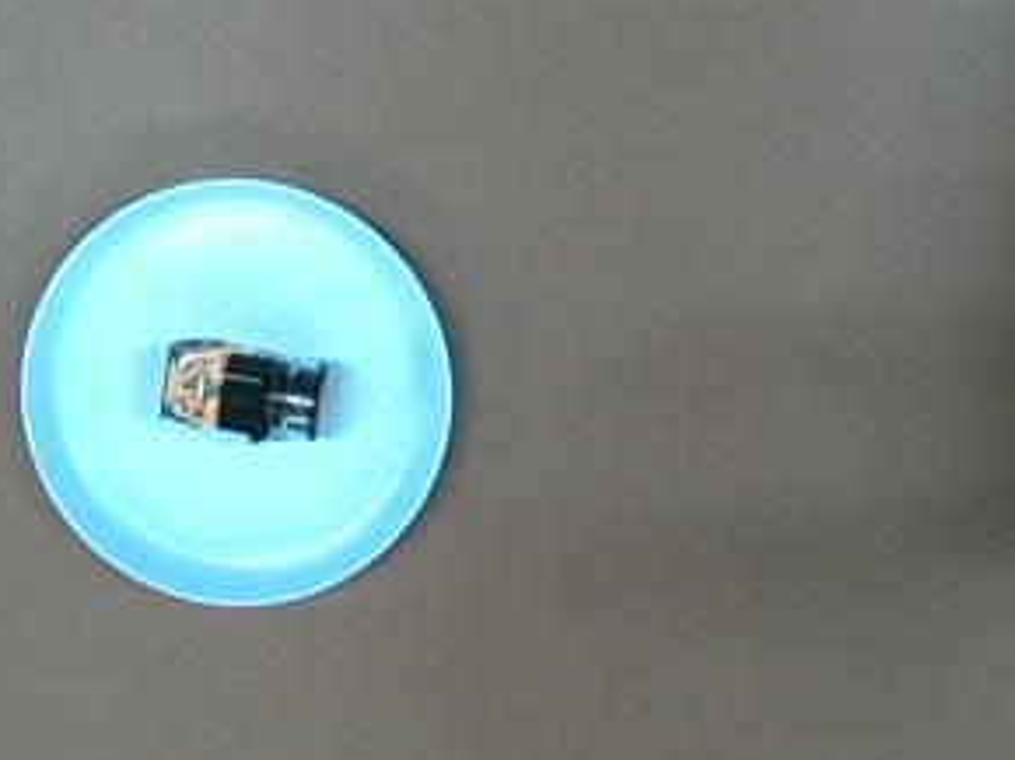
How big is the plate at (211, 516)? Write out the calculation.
Actual size ≈ 18.8 cm
Edges: (84, 240), (389, 545)
Size in pixels = √((389 - 84)² + (545 - 240)²) = 431 px
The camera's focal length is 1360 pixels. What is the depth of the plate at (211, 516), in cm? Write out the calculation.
Depth = focal length · actual size / size in pixels = 1360 · 18.8 / 431 = 59.3 cm
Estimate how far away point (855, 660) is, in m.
0.615
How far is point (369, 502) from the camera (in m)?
0.606
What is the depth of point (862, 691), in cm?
61.7
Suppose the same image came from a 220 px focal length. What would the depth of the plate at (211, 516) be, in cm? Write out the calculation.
Depth = focal length · actual size / size in pixels = 220 · 18.8 / 431 = 9.6 cm
